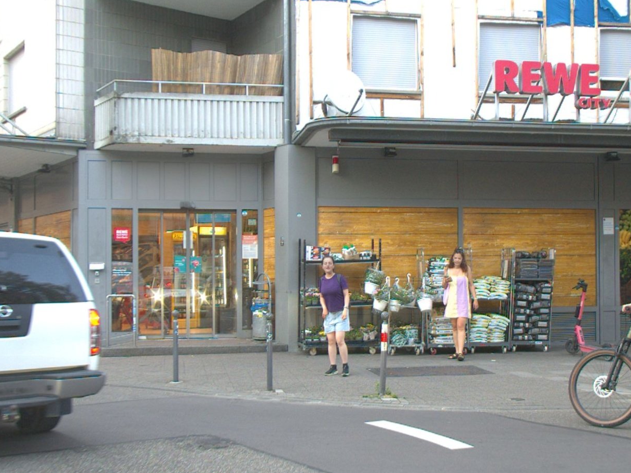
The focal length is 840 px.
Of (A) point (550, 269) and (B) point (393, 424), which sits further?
(A) point (550, 269)

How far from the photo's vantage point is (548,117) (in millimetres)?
13679

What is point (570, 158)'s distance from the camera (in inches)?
616

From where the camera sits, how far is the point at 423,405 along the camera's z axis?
365 inches

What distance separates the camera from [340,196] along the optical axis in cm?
1490

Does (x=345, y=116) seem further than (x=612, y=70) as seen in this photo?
No

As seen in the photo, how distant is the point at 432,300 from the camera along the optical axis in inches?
545

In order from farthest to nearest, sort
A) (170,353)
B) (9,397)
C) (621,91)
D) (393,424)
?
(621,91)
(170,353)
(393,424)
(9,397)

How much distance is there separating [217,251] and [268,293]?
3417 mm

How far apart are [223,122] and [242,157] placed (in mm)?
1008

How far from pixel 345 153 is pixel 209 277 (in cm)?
517

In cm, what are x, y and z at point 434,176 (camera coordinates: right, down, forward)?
(216, -104, 1522)

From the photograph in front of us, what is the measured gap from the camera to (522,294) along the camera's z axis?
14.5 metres

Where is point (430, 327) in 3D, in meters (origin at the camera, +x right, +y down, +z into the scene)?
(1.98, 1.49, 14.33)

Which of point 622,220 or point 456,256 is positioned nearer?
point 456,256

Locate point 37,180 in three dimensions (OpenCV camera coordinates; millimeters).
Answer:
(-5806, -1123, 17554)

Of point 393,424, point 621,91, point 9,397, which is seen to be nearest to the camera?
point 9,397

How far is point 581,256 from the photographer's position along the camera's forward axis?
15.7m

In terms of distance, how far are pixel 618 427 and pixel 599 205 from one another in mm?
8555

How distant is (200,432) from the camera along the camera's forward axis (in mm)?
7696

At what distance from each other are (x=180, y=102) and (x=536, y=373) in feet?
24.6

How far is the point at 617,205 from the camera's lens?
1576cm

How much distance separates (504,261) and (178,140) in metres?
6.21
